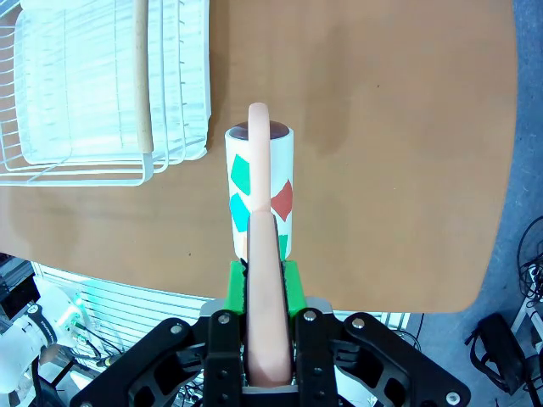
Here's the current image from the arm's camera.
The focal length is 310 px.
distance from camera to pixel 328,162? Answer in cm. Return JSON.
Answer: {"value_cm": 37.7}
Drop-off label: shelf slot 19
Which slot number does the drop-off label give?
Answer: Shelf slot 19
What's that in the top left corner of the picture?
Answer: It's a white wire basket with a light-coloured bar handle.
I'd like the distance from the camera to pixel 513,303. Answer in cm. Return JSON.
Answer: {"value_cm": 145.3}
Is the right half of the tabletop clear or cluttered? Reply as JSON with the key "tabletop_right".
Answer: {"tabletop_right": "clear"}
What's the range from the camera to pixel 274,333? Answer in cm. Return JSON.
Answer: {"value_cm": 11.1}
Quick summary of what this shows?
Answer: A black gripper with green fingertips is at a brown tabletop, with a long pink handle and a white cylinder with coloured diamonds in front of it and a white wire basket off to one side.
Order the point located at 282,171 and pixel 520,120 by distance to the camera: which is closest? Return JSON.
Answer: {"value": "point located at 282,171"}
